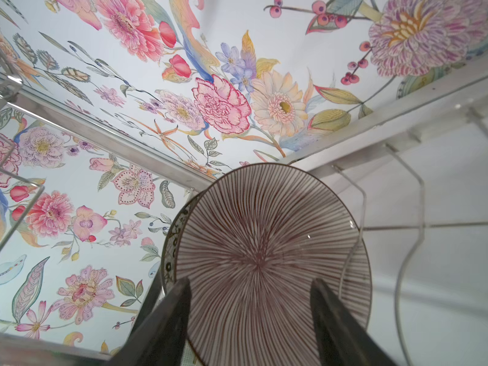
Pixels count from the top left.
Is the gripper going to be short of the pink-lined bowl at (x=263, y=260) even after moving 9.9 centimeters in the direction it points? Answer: No
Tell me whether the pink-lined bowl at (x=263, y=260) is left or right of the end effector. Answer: right
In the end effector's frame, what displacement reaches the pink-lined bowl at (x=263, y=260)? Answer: 1.4 centimeters right, then 3.8 centimeters down, then 5.0 centimeters forward
